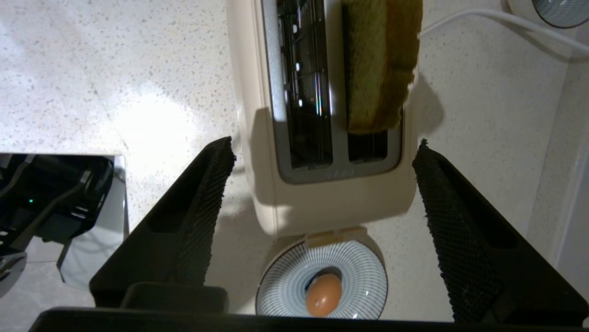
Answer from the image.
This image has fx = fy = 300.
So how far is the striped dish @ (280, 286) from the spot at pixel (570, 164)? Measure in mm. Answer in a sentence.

A string stretched from the striped dish @ (280, 286) to the spot at pixel (570, 164) would measure 462 mm.

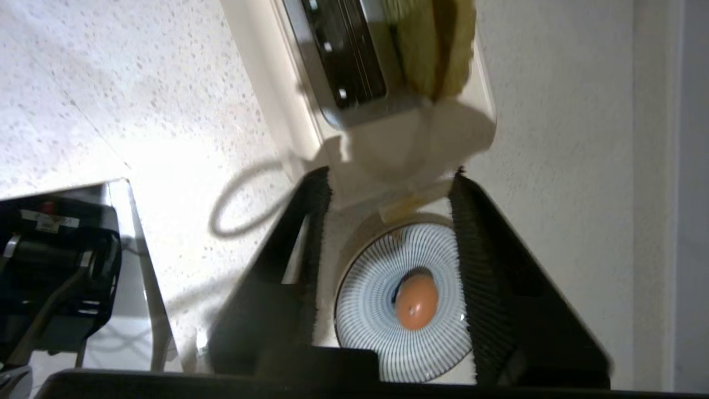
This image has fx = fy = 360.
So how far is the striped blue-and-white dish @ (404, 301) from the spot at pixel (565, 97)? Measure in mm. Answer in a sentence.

A string stretched from the striped blue-and-white dish @ (404, 301) to the spot at pixel (565, 97) would measure 323 mm.

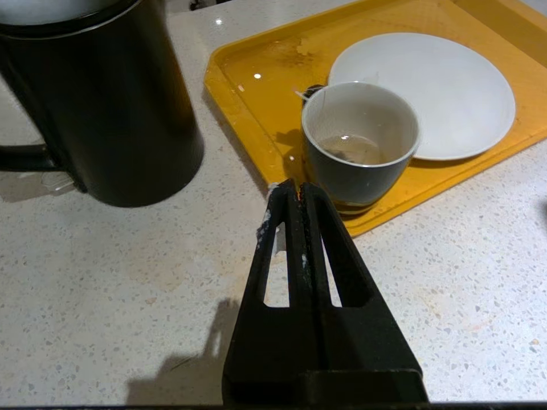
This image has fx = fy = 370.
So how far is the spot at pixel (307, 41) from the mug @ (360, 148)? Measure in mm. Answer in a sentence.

A string stretched from the spot at pixel (307, 41) to the mug @ (360, 148) would measure 225 mm.

